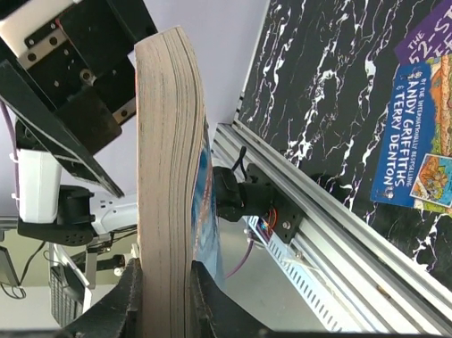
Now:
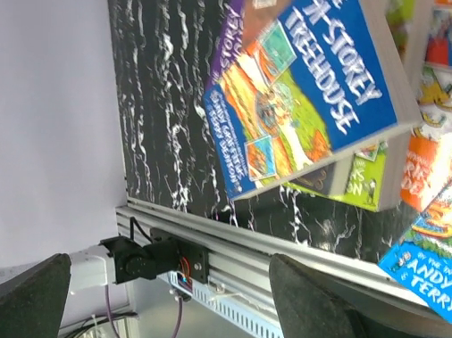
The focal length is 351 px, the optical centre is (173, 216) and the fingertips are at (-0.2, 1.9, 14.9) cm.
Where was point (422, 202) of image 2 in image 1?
out of view
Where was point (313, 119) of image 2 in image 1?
out of view
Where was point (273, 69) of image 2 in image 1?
out of view
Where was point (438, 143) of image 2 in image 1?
out of view
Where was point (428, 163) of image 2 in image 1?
out of view
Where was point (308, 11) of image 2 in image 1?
out of view
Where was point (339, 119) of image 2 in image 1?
out of view
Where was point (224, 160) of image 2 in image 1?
[386, 155]
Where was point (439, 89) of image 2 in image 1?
out of view
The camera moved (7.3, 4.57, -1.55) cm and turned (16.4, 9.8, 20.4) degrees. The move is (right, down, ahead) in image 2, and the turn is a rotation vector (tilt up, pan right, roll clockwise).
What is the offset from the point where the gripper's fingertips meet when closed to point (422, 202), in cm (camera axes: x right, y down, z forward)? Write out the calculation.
Match in image 1: out of view, so can't triangulate
Estimated depth ≈ 28.6 cm
Right of the camera ≈ 20.6 cm
Down from the camera ≈ -1.1 cm
From the fingertips = (right, down, depth) − fingertips = (20.6, -1.1, 28.6) − (-0.2, 1.9, 14.9) = (20.8, -3.0, 13.7) cm
Is that point where the fingertips would close? no
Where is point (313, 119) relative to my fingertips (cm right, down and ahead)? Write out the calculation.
Match in image 1: out of view, so can't triangulate
Estimated depth ≈ 27.7 cm
Right of the camera ≈ 11.2 cm
Down from the camera ≈ -7.7 cm
From the fingertips = (right, down, depth) − fingertips = (11.2, -7.7, 27.7) − (-0.2, 1.9, 14.9) = (11.4, -9.6, 12.8) cm
Is that point where the fingertips would close? no
